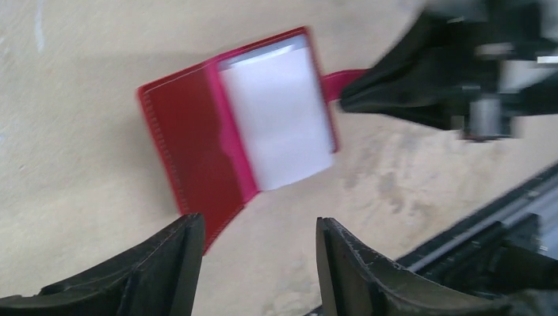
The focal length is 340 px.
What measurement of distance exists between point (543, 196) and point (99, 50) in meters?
0.574

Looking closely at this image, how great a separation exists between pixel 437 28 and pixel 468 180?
0.275 m

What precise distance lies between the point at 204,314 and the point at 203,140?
5.57 inches

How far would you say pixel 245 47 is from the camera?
0.785 feet

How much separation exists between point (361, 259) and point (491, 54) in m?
0.126

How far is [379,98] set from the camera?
0.209 metres

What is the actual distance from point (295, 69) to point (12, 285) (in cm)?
22.2

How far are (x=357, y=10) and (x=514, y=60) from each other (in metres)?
0.155

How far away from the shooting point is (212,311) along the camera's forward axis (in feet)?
0.860

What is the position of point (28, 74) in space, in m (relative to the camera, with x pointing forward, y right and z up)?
(0.186, -0.137, 0.046)

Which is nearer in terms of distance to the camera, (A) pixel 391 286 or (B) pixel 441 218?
(A) pixel 391 286

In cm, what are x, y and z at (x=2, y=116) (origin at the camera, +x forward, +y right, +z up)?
(18.2, -15.0, 2.3)

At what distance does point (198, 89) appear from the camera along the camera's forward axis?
8.01 inches

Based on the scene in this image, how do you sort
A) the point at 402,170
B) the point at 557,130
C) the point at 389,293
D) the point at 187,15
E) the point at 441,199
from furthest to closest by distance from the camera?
1. the point at 557,130
2. the point at 441,199
3. the point at 402,170
4. the point at 187,15
5. the point at 389,293

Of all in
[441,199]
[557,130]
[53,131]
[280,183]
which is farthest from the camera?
[557,130]

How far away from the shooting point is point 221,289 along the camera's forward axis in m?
0.263

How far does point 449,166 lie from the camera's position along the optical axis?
375 millimetres

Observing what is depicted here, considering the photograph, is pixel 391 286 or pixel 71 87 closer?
pixel 391 286

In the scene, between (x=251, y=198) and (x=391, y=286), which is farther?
(x=251, y=198)

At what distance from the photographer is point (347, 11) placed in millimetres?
279

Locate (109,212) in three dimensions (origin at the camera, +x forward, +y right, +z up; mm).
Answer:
(216, -108, -35)

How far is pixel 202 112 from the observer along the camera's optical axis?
20.5 cm

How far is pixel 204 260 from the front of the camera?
0.827 ft
